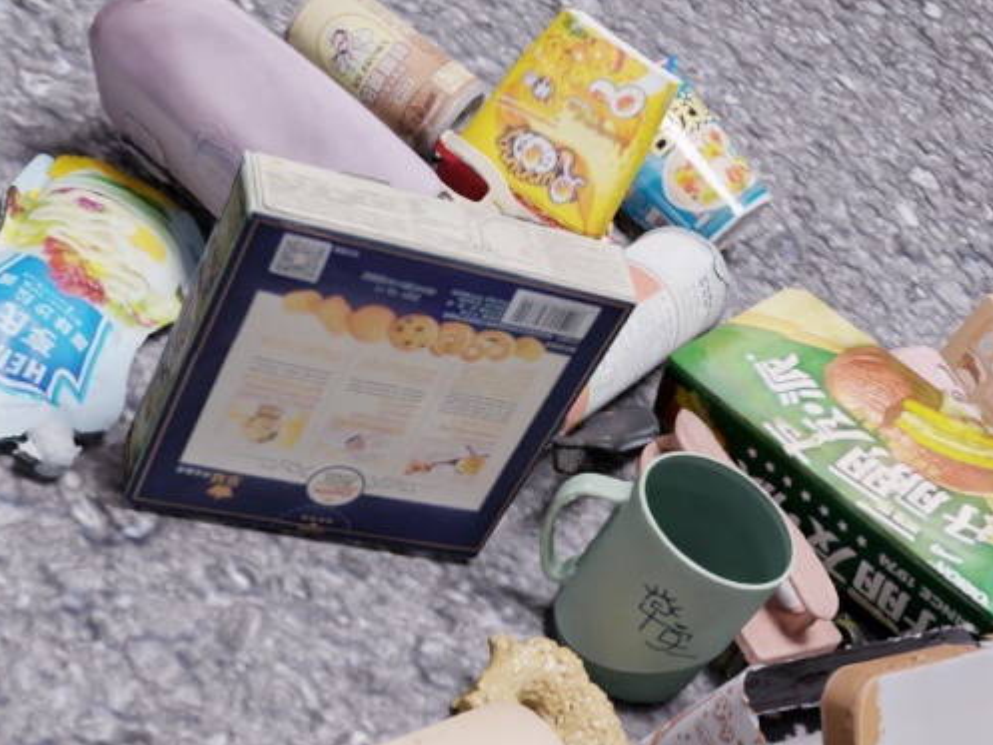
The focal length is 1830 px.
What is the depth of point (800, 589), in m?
0.926
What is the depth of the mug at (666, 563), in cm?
88.4
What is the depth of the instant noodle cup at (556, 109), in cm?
107.1
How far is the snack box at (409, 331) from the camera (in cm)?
82.8
